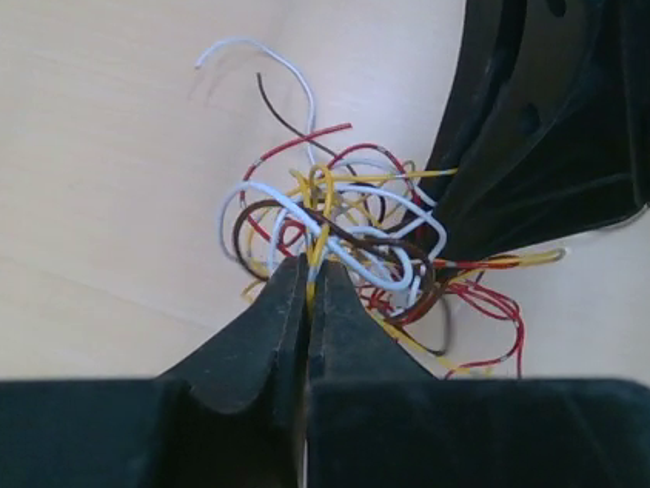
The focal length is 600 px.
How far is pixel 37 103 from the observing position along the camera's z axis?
354 mm

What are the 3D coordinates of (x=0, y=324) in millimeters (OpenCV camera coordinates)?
(-177, 43, 334)

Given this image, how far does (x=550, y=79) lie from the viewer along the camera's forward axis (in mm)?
149

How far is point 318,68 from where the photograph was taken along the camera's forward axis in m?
0.34

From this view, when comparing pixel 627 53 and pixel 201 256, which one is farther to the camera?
pixel 201 256

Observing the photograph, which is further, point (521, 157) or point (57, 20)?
point (57, 20)

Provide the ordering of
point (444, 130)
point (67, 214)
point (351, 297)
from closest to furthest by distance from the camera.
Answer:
1. point (351, 297)
2. point (444, 130)
3. point (67, 214)

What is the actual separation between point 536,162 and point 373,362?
0.12 m

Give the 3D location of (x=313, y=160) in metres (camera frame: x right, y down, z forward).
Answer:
(-0.006, -0.046, 0.333)

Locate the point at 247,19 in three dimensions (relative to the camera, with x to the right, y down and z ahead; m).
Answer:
(-0.046, -0.134, 0.351)

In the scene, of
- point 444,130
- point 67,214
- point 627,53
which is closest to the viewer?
point 627,53

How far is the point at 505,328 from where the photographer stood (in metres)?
0.31

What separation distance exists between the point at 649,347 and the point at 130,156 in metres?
0.30

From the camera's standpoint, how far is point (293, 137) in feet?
1.10

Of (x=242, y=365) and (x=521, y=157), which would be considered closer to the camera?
(x=242, y=365)

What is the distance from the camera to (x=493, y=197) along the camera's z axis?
0.624 ft

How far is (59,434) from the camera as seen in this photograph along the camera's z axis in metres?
0.03

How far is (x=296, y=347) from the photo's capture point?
0.302ft

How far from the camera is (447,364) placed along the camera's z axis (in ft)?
1.01

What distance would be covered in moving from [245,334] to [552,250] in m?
0.25

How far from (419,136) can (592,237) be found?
0.11 metres

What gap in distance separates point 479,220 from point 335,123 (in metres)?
0.16

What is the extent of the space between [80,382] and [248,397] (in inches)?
1.32
